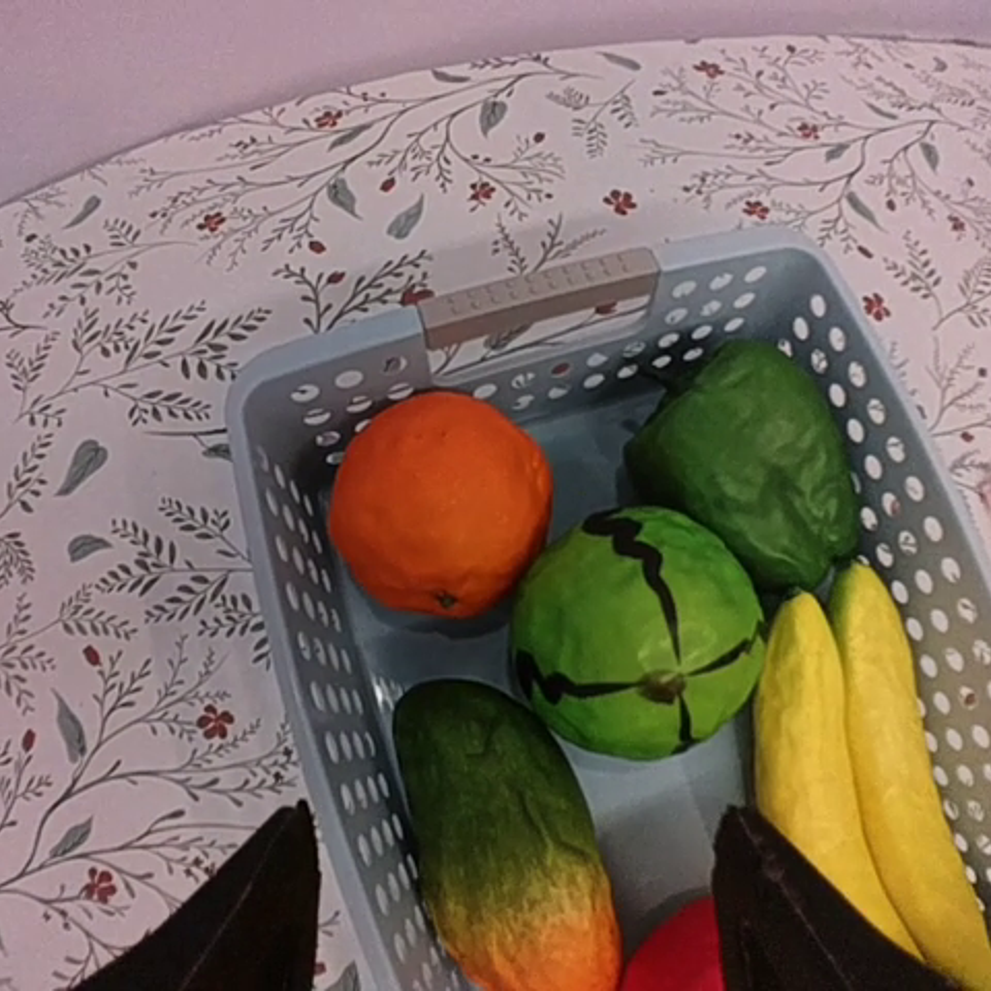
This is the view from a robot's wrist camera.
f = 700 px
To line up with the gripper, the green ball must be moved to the left in this image.
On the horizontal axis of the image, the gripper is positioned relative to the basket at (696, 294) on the left.
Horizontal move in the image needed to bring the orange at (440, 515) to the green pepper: right.
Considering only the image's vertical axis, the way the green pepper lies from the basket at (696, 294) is down.
